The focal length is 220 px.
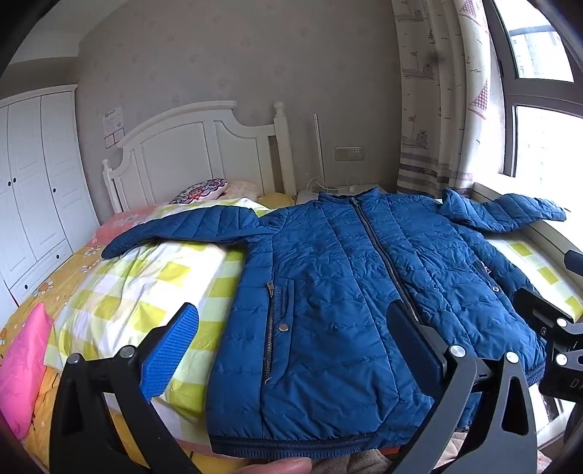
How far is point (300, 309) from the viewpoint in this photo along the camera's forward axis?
0.33 metres

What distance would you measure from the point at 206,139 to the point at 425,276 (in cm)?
136.2

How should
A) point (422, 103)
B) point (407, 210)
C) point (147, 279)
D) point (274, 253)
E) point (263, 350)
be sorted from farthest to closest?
point (422, 103)
point (407, 210)
point (274, 253)
point (147, 279)
point (263, 350)

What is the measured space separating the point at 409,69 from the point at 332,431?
1.35 metres

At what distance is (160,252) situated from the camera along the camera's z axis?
1.384 feet

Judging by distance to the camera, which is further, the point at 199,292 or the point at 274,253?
the point at 274,253

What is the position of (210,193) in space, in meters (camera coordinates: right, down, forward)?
(-0.424, -0.249, 1.085)

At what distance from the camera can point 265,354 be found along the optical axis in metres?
0.26

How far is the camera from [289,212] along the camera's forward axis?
2.097ft

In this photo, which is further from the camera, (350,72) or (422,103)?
(350,72)

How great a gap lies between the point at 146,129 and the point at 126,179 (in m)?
0.44

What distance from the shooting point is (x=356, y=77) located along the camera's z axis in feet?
3.38

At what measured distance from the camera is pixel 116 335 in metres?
0.25

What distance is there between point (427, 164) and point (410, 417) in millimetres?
1096

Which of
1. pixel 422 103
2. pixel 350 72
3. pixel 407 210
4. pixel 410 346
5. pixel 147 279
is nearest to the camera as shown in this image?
pixel 410 346

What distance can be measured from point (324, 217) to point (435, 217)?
29.8 cm

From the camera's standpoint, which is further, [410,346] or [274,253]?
[274,253]

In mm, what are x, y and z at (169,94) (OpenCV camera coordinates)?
(-824, -983, 1096)

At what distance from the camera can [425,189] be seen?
38.10 inches

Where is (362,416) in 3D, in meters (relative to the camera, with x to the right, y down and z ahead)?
(0.070, 0.177, 0.168)

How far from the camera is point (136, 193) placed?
4.599ft

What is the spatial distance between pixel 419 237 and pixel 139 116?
179.9cm

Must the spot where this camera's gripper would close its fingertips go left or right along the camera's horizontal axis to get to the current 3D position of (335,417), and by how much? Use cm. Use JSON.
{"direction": "right", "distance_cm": 4.3}

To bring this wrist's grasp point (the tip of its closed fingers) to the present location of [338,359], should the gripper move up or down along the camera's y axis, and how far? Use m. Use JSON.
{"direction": "down", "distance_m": 0.104}

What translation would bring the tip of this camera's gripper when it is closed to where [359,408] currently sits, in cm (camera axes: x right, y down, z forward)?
(6.9, 13.7, 4.7)

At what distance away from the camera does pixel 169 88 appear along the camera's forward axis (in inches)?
42.38

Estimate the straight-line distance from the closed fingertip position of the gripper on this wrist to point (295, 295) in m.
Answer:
0.23
